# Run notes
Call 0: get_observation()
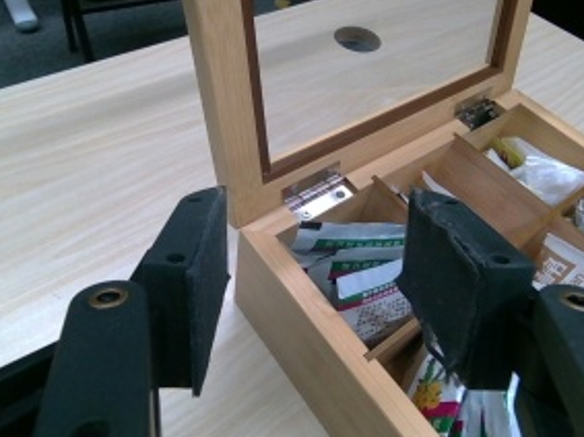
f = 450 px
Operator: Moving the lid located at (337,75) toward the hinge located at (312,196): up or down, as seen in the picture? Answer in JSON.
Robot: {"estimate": "down"}
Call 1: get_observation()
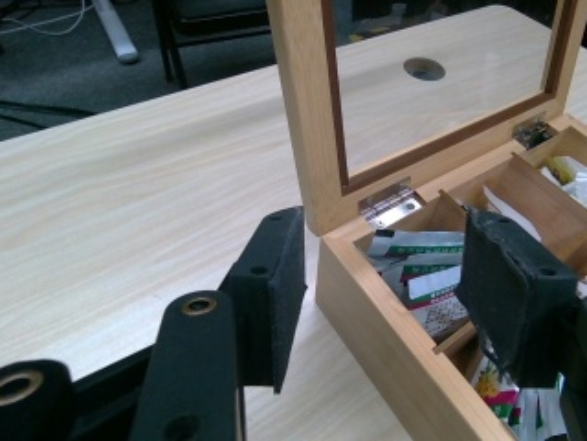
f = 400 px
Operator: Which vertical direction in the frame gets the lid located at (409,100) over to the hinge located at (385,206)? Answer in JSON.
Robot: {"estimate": "down"}
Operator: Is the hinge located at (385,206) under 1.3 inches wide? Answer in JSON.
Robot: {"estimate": true}
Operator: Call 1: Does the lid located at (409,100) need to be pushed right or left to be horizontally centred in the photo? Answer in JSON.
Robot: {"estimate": "left"}
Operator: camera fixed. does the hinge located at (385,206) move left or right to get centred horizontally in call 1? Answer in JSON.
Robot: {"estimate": "left"}
